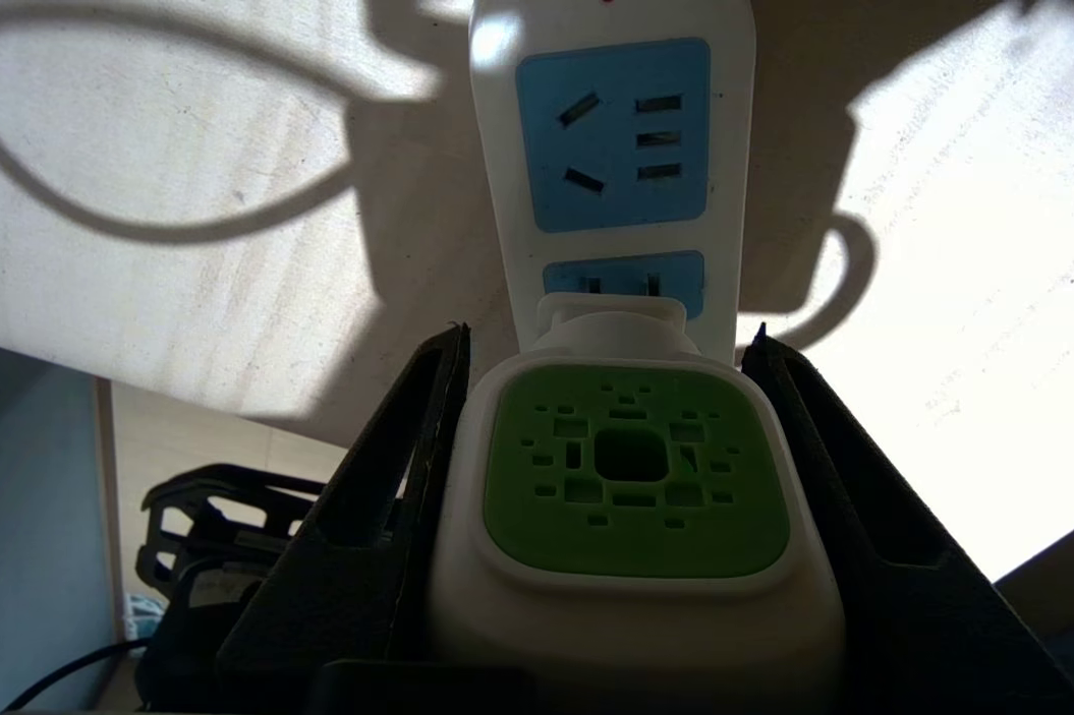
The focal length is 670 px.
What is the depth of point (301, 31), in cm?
13.8
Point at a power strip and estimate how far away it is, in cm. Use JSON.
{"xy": [611, 77], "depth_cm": 11.7}
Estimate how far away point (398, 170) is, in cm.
15.6
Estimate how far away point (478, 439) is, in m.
0.09
